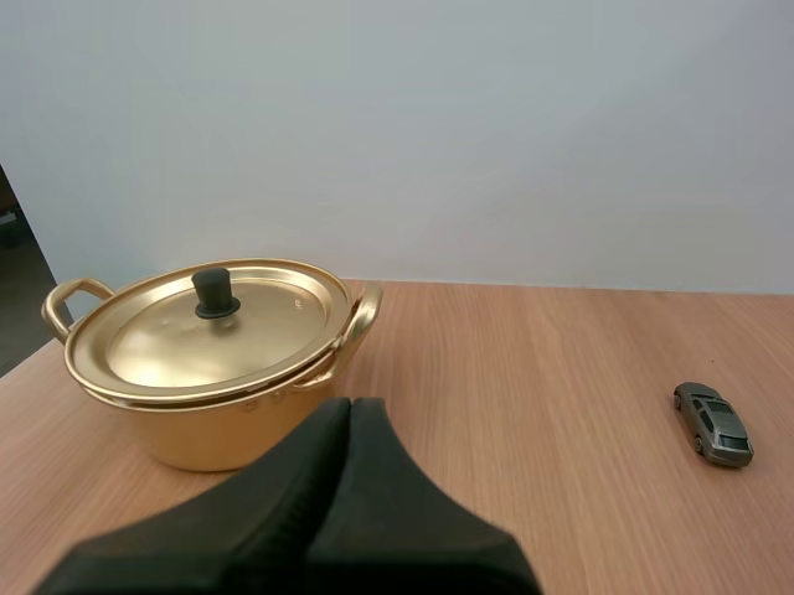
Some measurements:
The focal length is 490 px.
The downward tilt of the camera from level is 29°.
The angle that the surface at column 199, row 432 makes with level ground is 79°.
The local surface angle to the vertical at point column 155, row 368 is 81°.
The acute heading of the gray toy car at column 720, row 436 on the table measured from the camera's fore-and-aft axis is 4°.
